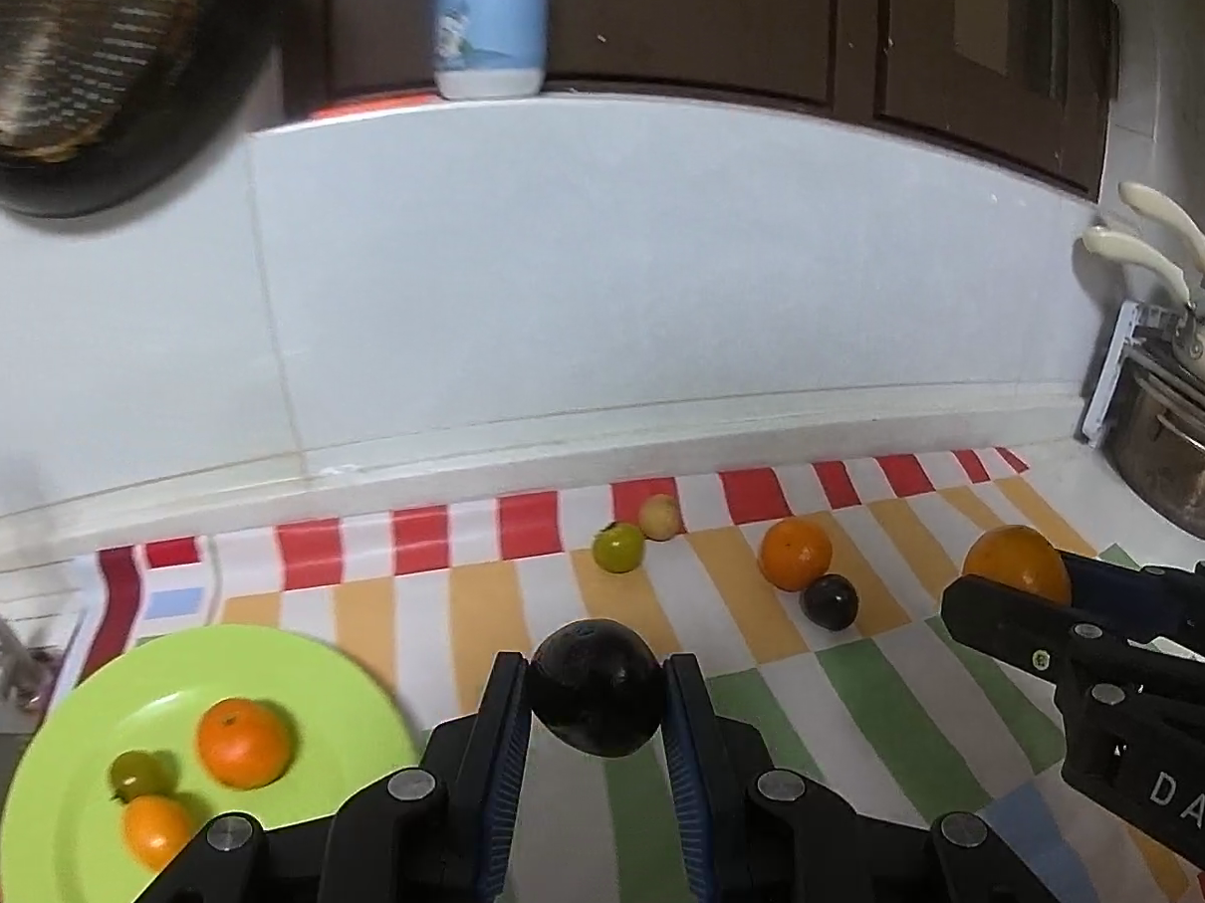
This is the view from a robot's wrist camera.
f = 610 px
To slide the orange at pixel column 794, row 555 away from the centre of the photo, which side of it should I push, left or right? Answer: left
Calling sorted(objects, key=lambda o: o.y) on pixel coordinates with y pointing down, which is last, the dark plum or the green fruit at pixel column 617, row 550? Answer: the dark plum
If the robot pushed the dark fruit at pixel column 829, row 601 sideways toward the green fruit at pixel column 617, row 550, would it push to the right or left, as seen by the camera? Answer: left
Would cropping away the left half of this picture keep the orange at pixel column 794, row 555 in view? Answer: yes
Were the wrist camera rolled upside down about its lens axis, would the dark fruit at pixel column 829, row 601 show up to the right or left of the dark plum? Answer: left
